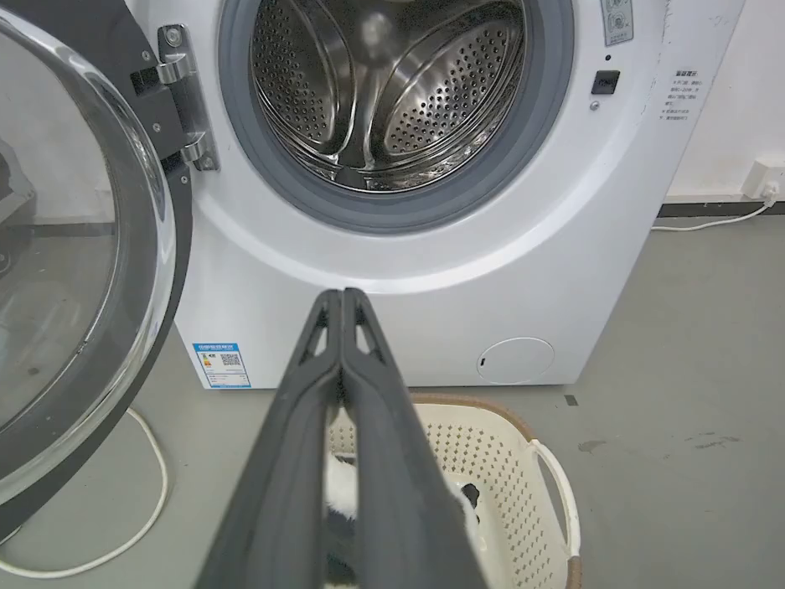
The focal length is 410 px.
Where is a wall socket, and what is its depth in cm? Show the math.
Pixel: (775, 171)
Edge pixels: (759, 198), (782, 157)
Size in pixels = √((782 − 759)² + (198 − 157)²) = 47 px
True size ≈ 10.9 cm
Distance = focal length × true size ÷ size in pixels = 410 × 10.9 ÷ 47 = 95.1 cm
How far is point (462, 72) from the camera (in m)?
0.713
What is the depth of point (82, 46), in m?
0.280
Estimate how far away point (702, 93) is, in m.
0.371
